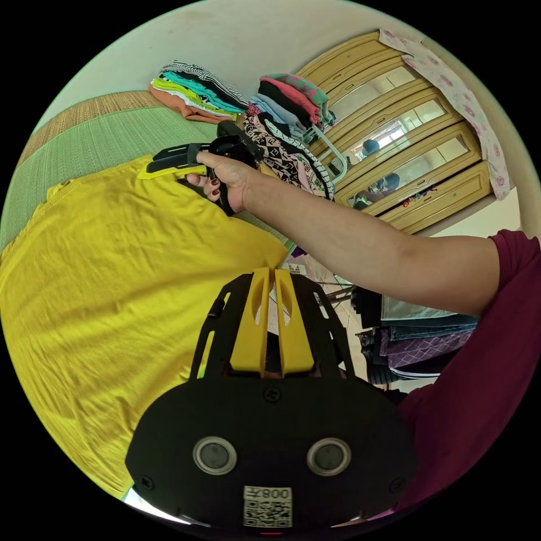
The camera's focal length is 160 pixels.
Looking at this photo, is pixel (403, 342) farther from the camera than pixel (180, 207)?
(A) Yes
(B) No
(A)

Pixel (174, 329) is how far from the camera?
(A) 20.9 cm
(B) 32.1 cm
(A)

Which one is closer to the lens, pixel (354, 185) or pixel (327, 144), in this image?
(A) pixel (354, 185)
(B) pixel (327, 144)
(B)

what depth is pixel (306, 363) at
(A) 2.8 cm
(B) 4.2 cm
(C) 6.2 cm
(C)

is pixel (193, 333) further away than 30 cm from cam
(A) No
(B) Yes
(A)

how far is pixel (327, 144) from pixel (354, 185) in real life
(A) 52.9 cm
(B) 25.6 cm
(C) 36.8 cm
(A)

